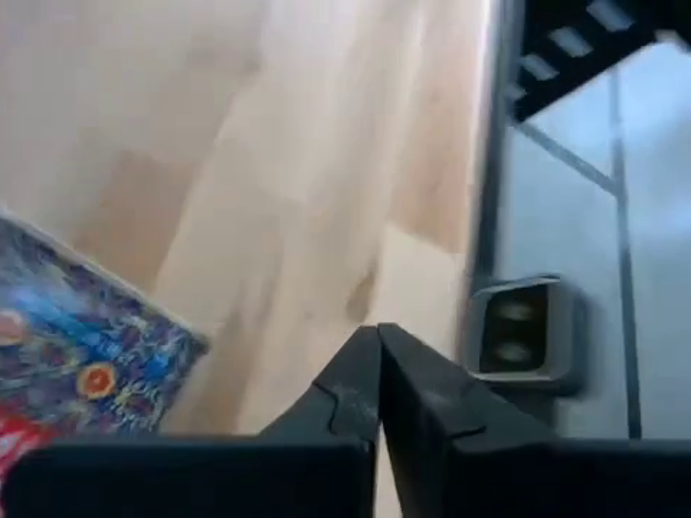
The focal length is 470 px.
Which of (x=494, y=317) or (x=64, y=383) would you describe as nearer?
(x=64, y=383)

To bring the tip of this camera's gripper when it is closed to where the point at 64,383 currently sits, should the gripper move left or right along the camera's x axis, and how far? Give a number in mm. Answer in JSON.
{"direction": "left", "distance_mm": 69}

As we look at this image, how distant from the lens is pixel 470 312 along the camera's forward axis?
0.226m

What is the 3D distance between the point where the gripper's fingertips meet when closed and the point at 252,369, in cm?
7.6

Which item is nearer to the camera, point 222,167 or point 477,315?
point 222,167

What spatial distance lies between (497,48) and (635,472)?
336mm

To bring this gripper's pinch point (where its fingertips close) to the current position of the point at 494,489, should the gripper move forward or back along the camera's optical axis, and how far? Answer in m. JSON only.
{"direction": "back", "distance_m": 0.062}

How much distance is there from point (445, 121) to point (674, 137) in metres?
2.254

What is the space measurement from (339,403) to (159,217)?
0.125 metres

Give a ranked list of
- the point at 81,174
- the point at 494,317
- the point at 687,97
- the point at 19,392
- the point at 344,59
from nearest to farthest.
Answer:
the point at 19,392, the point at 81,174, the point at 494,317, the point at 344,59, the point at 687,97

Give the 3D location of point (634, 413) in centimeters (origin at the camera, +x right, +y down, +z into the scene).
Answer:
(92.8, 49.8, 150.7)

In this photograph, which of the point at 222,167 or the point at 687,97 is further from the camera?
the point at 687,97

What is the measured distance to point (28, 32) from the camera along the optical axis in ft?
0.525

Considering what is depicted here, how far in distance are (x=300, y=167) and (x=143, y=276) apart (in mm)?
83

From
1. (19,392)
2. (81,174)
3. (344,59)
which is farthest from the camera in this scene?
(344,59)

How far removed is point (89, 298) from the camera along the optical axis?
106 millimetres

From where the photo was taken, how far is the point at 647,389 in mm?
1530

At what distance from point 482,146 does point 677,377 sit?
165.1 cm

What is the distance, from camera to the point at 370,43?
25.2 centimetres

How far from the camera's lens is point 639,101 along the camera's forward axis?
216.1 centimetres

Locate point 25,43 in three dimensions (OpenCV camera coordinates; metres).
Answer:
(-0.112, -0.075, 0.158)

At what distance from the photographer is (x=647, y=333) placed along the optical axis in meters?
1.628

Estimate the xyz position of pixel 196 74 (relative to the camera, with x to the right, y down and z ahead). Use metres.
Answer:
(-0.062, -0.077, 0.191)

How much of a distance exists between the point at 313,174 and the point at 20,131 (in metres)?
0.110

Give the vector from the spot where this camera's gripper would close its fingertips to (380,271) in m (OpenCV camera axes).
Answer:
(0.009, -0.015, 0.104)

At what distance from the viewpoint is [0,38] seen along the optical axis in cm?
15.5

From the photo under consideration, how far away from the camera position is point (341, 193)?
21.4 cm
